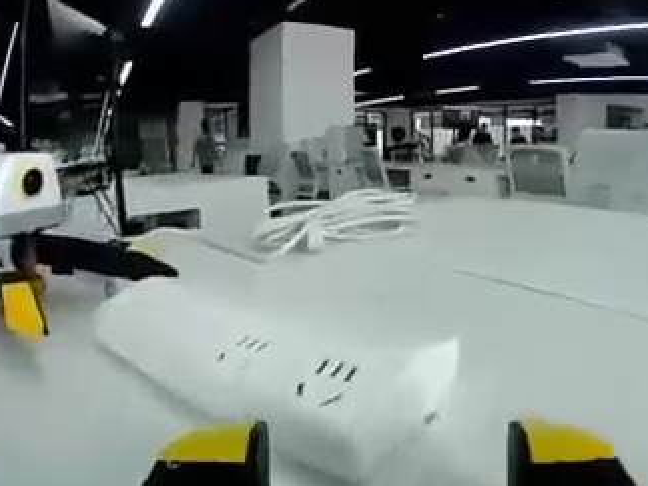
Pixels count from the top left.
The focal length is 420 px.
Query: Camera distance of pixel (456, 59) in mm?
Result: approximately 4739 millimetres
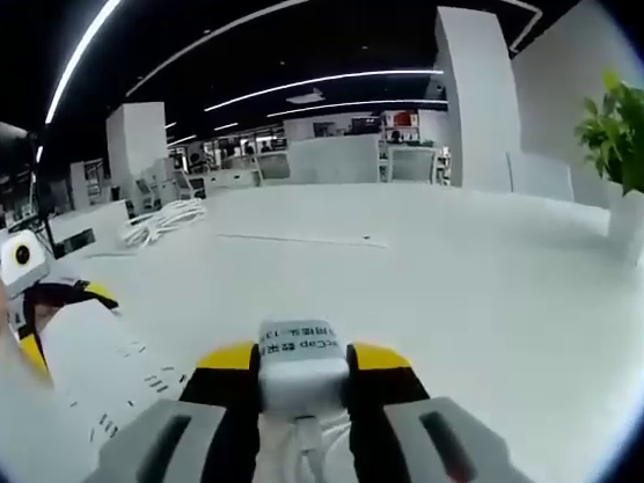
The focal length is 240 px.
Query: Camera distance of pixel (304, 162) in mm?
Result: approximately 1237 millimetres
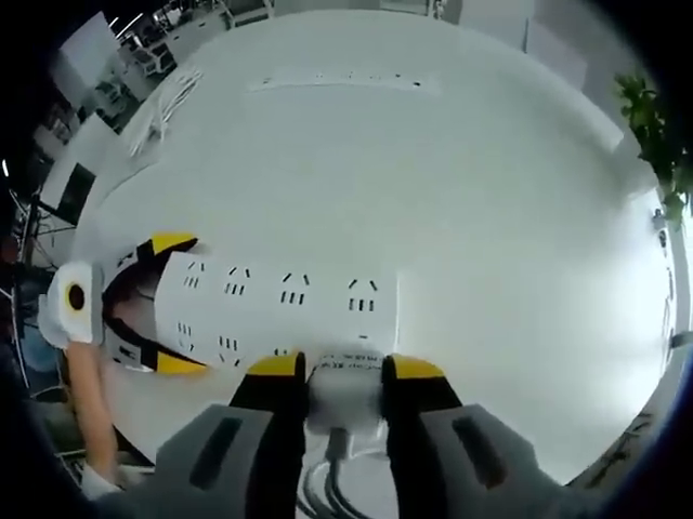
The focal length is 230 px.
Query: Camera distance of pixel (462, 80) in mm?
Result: approximately 251 millimetres
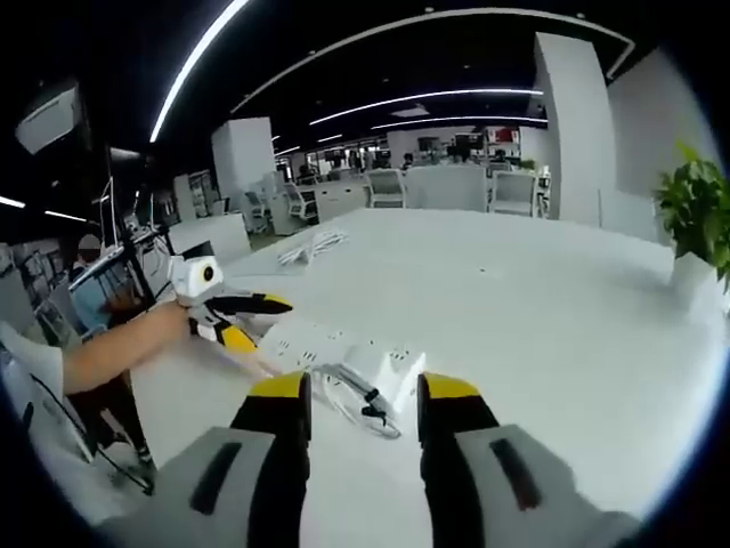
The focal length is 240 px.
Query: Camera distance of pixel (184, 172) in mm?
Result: approximately 3699 millimetres
